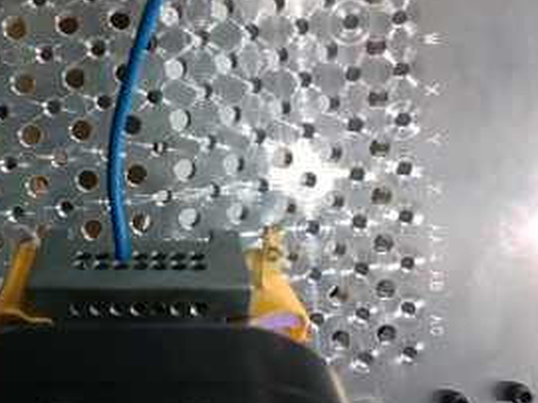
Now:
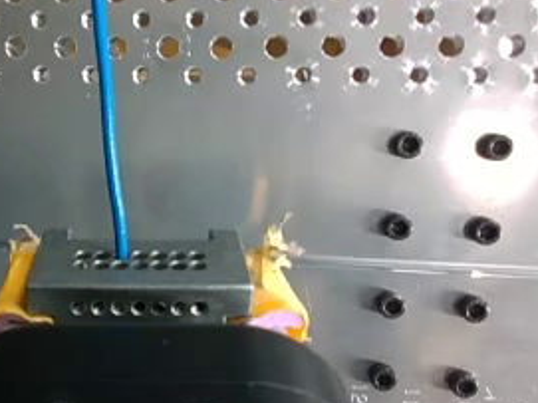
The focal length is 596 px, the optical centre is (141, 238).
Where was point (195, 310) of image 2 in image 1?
moved
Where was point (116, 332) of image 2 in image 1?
on the gripper
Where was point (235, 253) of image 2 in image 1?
on the gripper
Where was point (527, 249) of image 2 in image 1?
out of view
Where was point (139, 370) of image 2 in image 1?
on the gripper
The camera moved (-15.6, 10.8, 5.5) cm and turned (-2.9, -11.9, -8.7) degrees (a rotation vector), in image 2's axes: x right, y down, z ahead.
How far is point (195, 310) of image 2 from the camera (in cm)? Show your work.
Match in image 1: it moved, so can't triangulate
Estimated depth ≈ 11.3 cm
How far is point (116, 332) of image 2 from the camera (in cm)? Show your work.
Match in image 1: it moves with the camera, so can't triangulate
Estimated depth ≈ 8.8 cm
